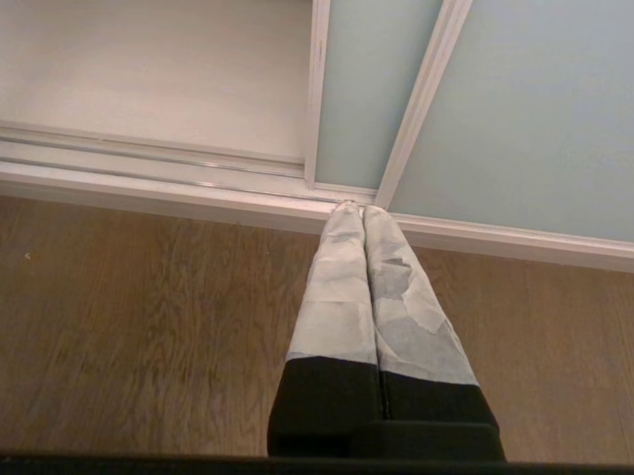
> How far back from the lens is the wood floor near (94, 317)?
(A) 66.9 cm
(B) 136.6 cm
A
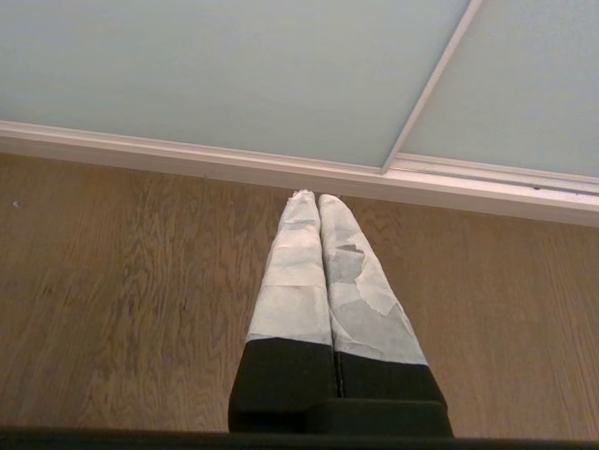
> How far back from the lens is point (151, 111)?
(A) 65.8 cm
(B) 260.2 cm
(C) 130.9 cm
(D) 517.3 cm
A
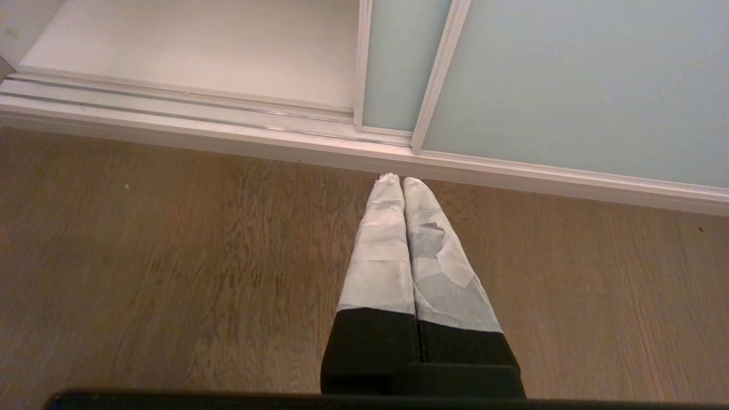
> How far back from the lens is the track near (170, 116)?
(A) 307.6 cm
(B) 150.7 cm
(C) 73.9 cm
C
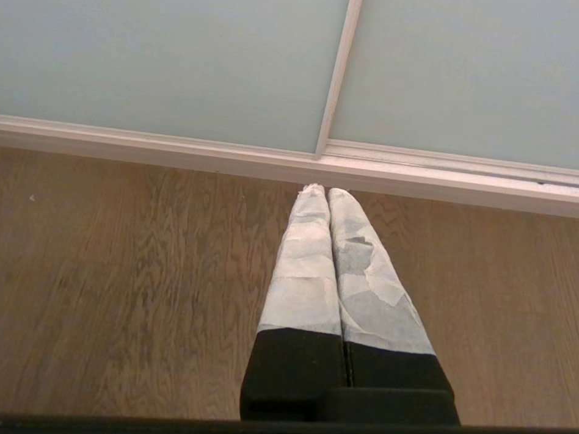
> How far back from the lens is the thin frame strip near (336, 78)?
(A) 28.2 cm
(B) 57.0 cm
B
